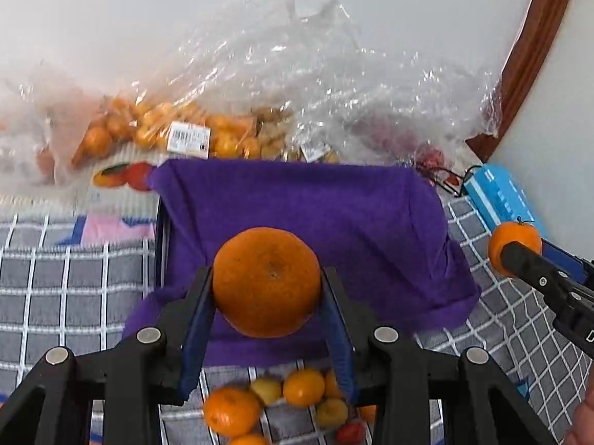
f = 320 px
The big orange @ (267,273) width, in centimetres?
3.7 centimetres

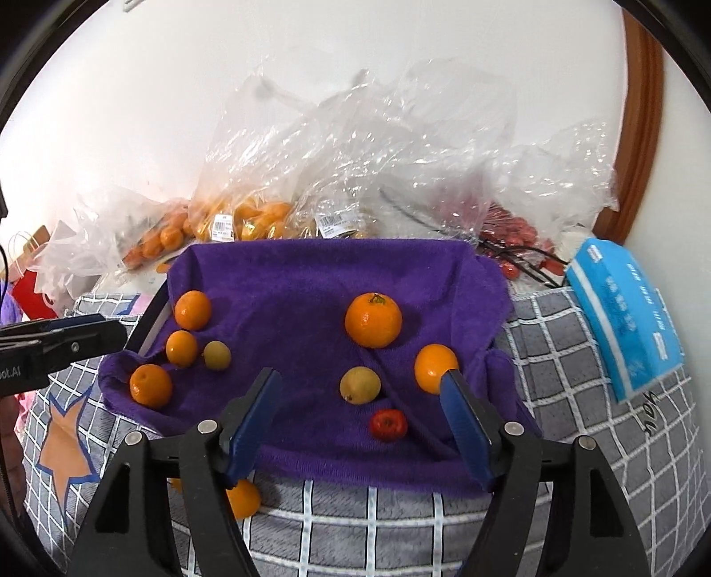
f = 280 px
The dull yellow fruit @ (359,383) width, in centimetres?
2.7 centimetres

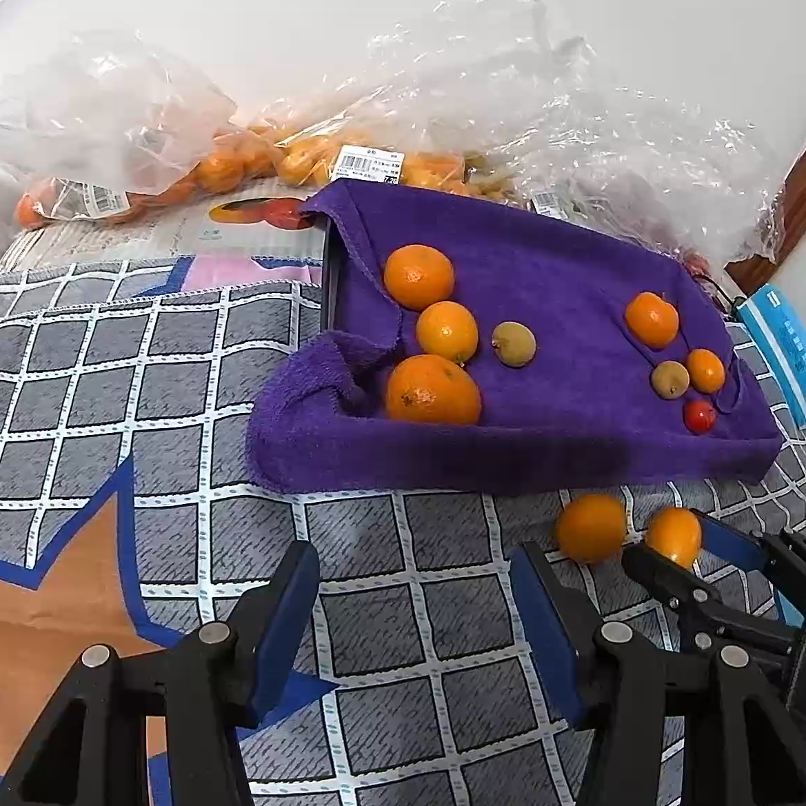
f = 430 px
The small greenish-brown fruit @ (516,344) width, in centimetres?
2.6 centimetres

